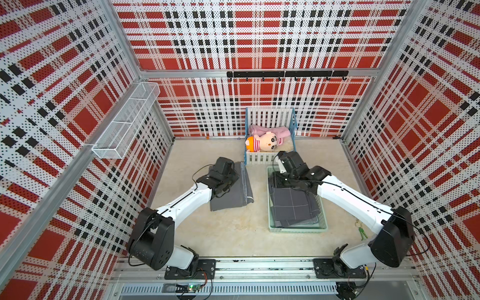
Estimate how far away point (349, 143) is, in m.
1.239
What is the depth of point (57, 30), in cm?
54.2
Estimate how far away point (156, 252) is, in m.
0.423
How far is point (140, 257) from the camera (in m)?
0.432
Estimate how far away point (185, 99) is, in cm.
105.4
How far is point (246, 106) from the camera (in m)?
1.105
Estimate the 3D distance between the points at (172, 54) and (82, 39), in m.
0.325
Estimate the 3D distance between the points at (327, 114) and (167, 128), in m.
1.017
